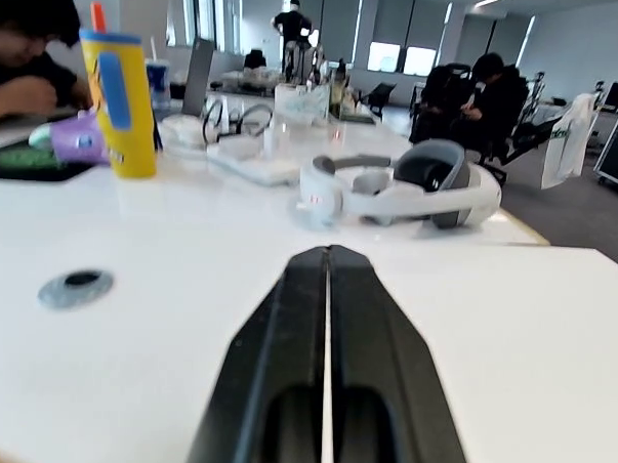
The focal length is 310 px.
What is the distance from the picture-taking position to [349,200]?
16.28 inches

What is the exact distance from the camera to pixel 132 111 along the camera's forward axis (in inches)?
20.32

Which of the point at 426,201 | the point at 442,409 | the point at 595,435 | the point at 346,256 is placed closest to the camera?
the point at 442,409

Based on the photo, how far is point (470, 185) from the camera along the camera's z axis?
42.8 centimetres

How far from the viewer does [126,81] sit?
0.495 m

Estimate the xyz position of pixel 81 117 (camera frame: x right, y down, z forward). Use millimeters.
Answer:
(-429, -215, 613)

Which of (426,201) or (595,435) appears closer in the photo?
(595,435)

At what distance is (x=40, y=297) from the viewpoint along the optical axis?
27.4 cm

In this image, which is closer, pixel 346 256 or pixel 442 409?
pixel 442 409

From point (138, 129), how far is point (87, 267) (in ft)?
0.997

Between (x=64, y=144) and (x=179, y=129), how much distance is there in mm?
245

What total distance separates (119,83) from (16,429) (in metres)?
0.472

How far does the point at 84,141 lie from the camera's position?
59.1 centimetres

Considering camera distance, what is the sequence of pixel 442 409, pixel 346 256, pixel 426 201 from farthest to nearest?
pixel 426 201 > pixel 346 256 > pixel 442 409

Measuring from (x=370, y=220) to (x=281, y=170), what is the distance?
217mm

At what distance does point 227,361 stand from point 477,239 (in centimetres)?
46.3

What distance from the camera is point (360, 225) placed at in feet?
1.507

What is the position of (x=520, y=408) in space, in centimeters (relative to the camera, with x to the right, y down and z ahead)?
(14.5, 12.2, 20.4)

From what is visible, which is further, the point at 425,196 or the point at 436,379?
the point at 425,196

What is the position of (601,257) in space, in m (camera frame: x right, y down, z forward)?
(0.397, 0.036, 0.408)

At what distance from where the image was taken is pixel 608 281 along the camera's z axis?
0.356 metres

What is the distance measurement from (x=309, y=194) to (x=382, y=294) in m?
0.379

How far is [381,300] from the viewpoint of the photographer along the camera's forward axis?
2.66 inches
